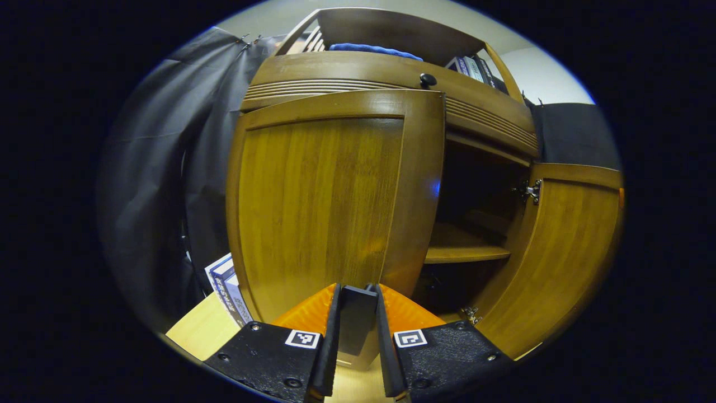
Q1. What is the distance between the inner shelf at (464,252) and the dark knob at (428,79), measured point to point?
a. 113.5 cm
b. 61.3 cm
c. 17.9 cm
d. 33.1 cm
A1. d

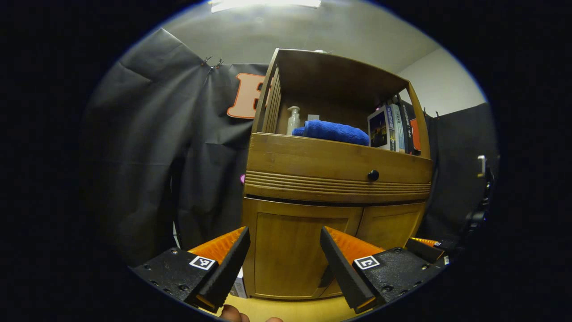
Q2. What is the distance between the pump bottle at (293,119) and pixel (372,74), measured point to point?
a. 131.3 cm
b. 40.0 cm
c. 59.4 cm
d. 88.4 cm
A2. b

